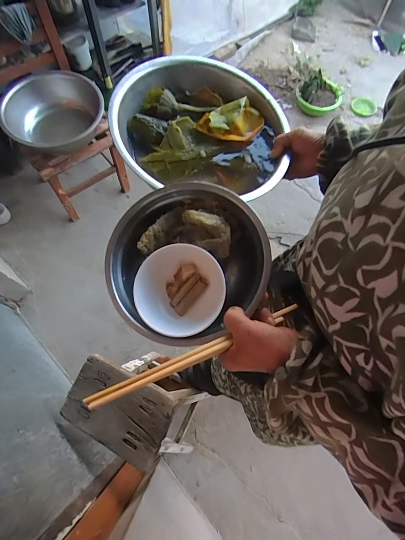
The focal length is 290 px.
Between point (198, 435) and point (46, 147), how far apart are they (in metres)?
1.216

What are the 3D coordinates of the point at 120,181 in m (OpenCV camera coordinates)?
(-0.418, -0.443, 1.512)

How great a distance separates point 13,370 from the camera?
785 mm

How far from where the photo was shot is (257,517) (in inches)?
39.65

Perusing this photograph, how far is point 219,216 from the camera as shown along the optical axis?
0.381 m

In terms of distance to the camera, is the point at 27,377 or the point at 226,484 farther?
the point at 226,484

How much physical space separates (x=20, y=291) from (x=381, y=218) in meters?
1.428

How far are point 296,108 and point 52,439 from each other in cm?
265.2

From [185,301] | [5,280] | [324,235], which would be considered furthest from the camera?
[5,280]

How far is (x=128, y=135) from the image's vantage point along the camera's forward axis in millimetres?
491

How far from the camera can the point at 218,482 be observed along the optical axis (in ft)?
3.423

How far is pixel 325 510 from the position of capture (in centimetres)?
104.0

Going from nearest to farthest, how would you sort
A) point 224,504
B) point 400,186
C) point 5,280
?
point 400,186 < point 224,504 < point 5,280

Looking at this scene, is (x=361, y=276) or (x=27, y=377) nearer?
(x=361, y=276)

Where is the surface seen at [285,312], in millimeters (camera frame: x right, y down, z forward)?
(103, 54, 368)

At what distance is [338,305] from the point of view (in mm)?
244

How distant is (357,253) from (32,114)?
4.570 ft

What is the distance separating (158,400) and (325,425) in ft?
1.793

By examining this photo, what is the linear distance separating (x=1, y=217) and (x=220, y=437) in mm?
1416

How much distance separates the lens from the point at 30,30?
42.67 inches

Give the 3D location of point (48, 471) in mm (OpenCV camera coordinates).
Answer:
(-316, 414, 574)

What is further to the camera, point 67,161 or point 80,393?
point 67,161

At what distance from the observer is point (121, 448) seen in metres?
0.697
